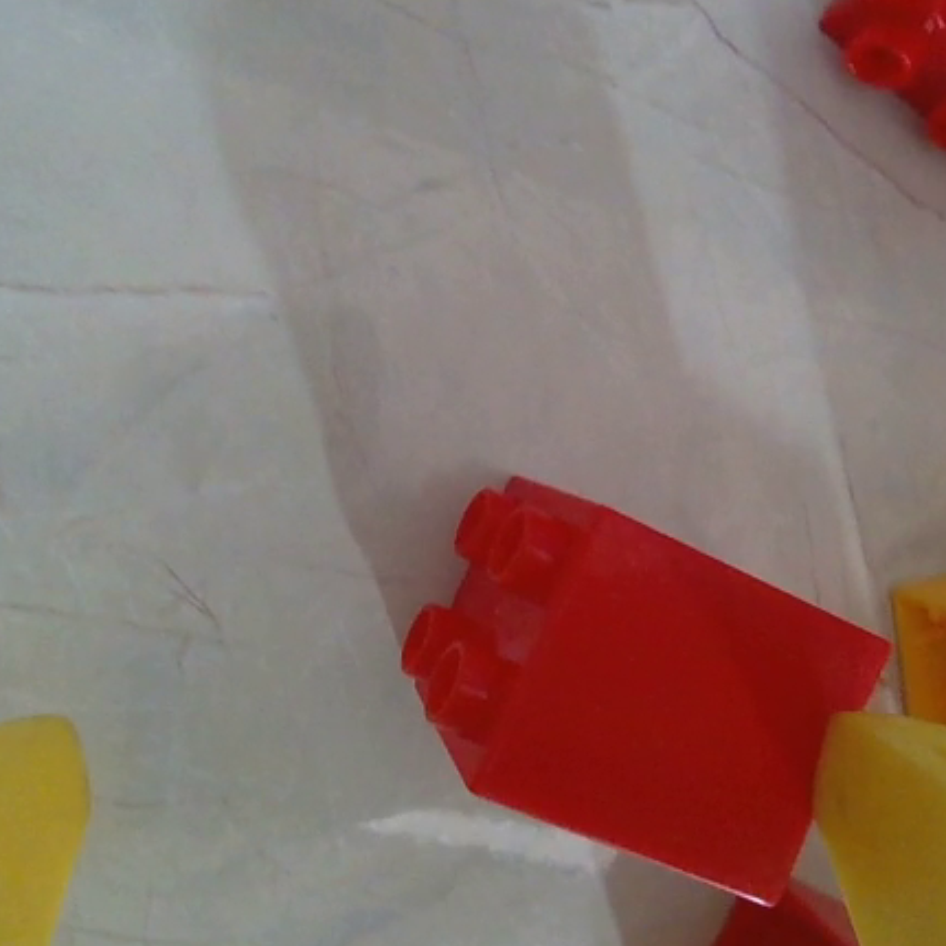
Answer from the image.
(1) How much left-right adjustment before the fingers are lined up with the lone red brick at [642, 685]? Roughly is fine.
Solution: right: 2 cm
